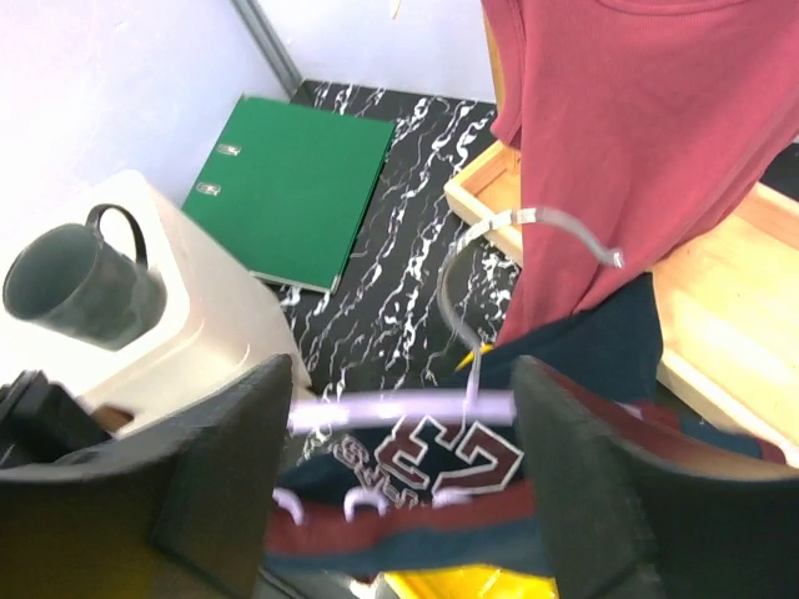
Prompt: Judging by the image, how wide do you think the grey mug is?
Response: Approx. 11.6 cm

Prompt: The white box is how far from the camera?
Response: Approx. 43.3 cm

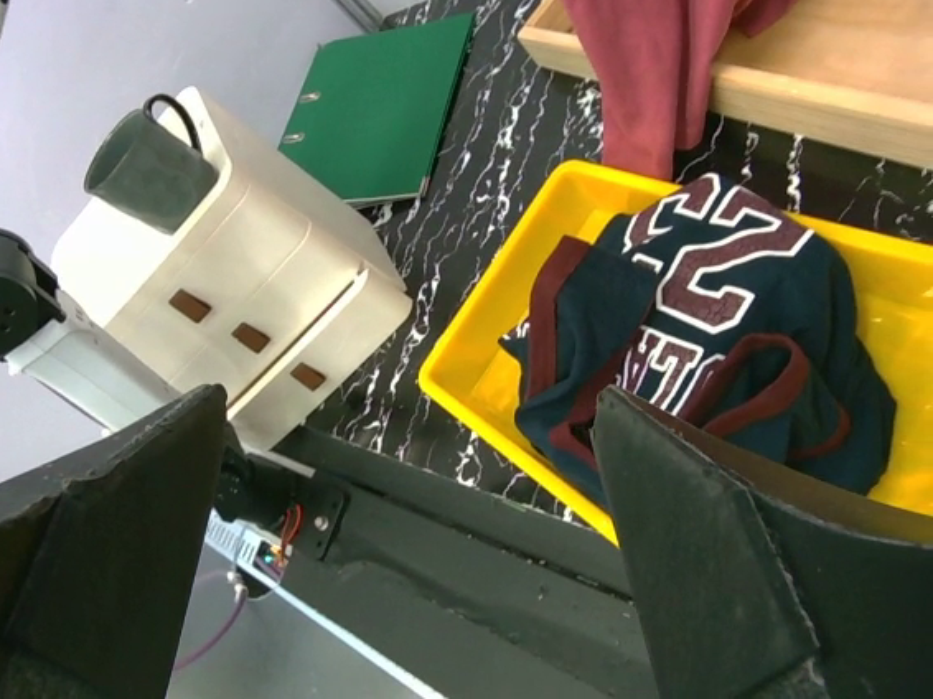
Prompt: The grey mug is how far from the camera?
Response: Approx. 56.1 cm

